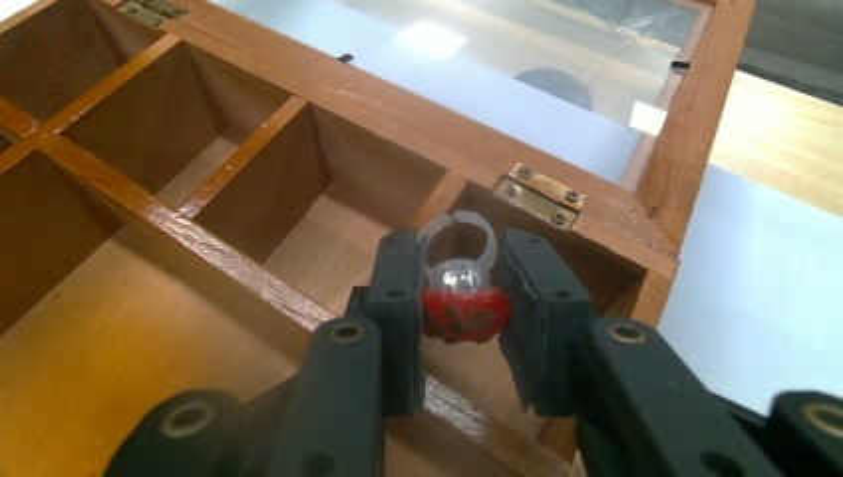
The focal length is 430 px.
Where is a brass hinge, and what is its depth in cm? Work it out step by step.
Position in the image: (525, 189)
Edges: (503, 177), (578, 215)
Apparent span = √((578 - 503)² + (215 - 177)²) = 84 px
Real span ≈ 2.5 cm
Distance from the camera = focal length · real span / apparent span = 430 · 2.5 / 84 = 12.8 cm
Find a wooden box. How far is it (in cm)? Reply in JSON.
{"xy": [132, 219], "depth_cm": 13.9}
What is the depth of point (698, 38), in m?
0.201
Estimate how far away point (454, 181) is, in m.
0.133
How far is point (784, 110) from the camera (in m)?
0.243
